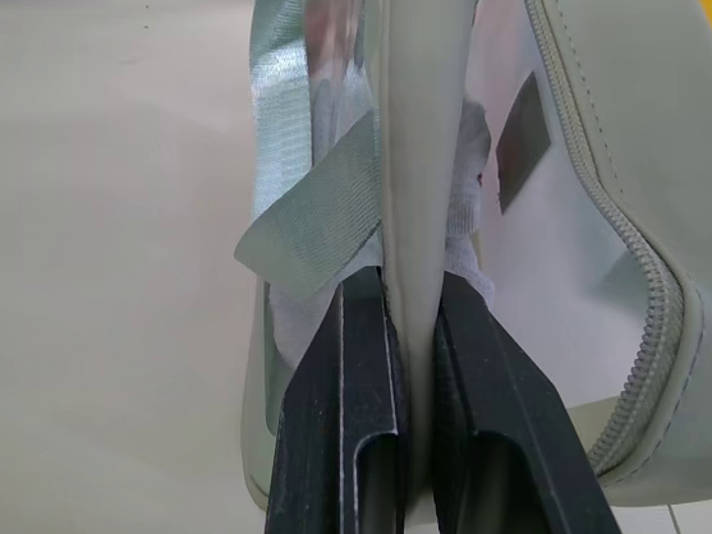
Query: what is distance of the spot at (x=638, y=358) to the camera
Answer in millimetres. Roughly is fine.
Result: Estimated at 71 millimetres.
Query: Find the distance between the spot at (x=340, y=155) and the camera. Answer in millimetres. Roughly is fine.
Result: Estimated at 92 millimetres.
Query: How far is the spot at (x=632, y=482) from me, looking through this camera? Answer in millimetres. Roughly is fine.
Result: The depth is 76 millimetres.
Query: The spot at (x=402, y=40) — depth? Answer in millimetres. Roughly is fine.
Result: Roughly 74 millimetres.
